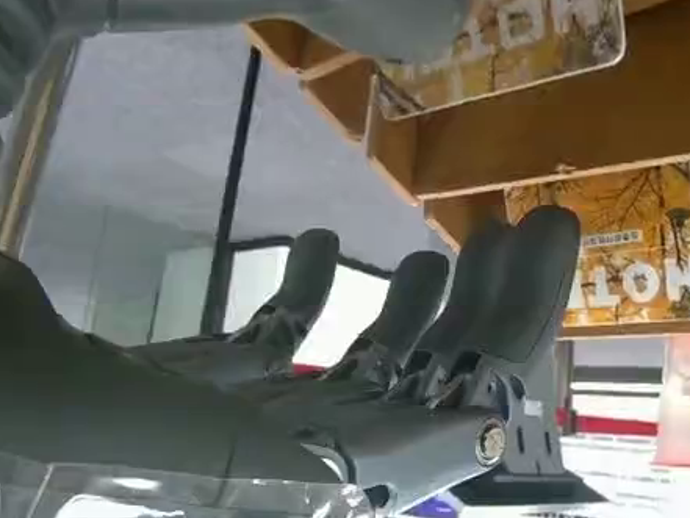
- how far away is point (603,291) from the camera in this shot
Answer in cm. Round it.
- 17cm from the camera.
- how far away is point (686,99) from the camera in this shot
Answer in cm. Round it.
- 13cm from the camera.
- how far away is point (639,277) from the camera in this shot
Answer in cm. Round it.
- 16cm from the camera.
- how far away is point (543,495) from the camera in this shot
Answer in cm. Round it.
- 118cm from the camera.
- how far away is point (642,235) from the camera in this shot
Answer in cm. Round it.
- 16cm from the camera.
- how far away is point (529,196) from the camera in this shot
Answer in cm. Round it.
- 18cm from the camera.
